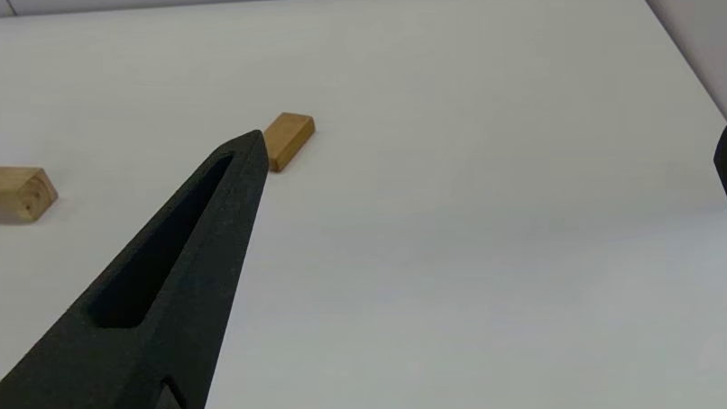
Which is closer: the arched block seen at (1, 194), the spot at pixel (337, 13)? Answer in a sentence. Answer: Comparing how far the arched block seen at (1, 194) and the spot at pixel (337, 13) are from the camera, the nearer is the arched block seen at (1, 194).
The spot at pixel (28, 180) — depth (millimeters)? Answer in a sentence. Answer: From the lens, the spot at pixel (28, 180) is about 437 millimetres away.
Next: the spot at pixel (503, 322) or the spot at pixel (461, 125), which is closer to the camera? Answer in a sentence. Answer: For the spot at pixel (503, 322) versus the spot at pixel (461, 125), closer to the camera is the spot at pixel (503, 322).
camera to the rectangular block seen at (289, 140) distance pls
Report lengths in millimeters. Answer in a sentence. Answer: The rectangular block seen at (289, 140) has a depth from the camera of 451 millimetres.
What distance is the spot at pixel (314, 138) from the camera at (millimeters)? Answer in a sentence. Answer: From where the picture was taken, the spot at pixel (314, 138) is about 478 millimetres away.
